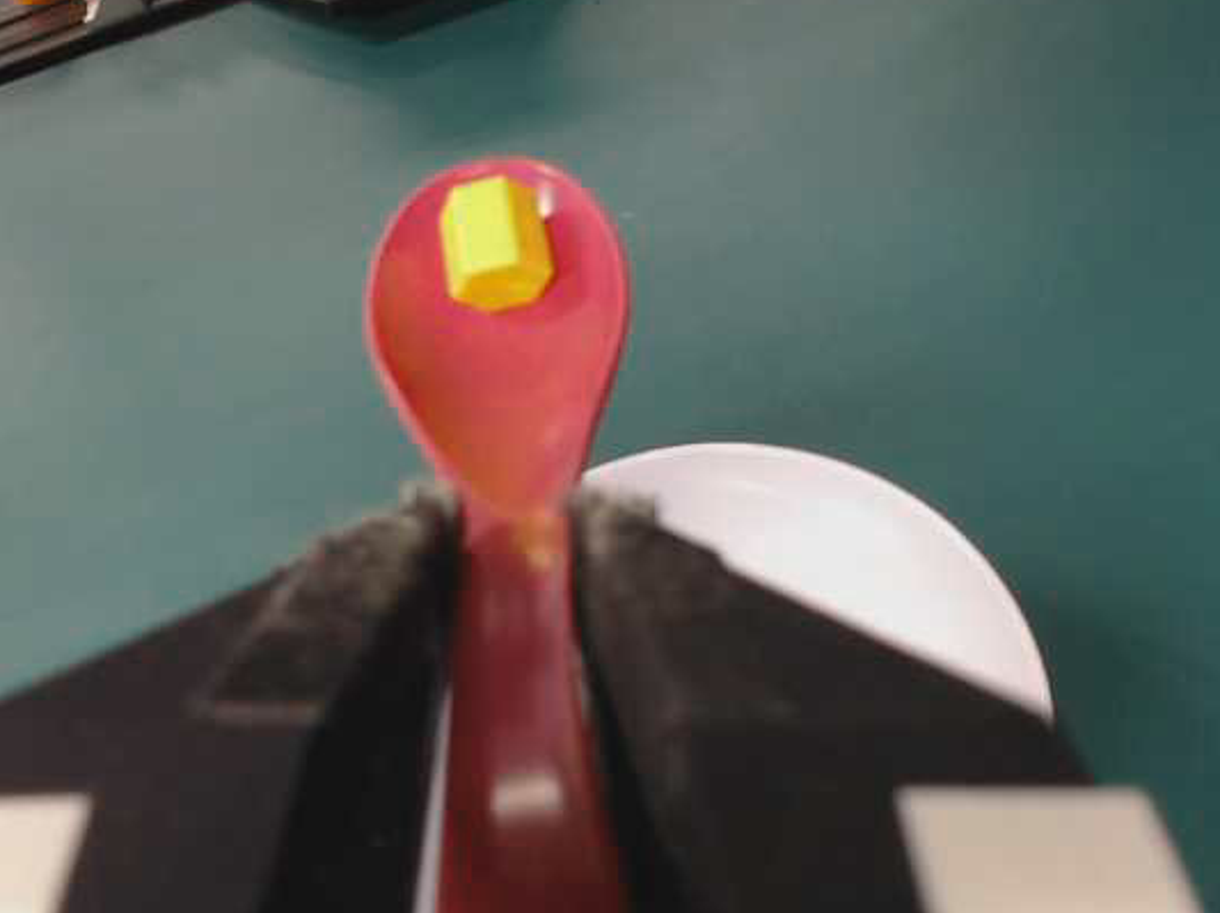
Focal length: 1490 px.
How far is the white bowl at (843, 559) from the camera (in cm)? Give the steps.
Actual size ≈ 10.0 cm
Edge pixels: (652, 451), (1031, 629)
Apparent size = √((1031 - 652)² + (629 - 451)²) = 419 px
Depth = focal length · actual size / apparent size = 1490 · 10.0 / 419 = 35.6 cm
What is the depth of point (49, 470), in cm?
51.5
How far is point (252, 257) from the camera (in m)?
0.551
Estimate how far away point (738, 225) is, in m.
0.498
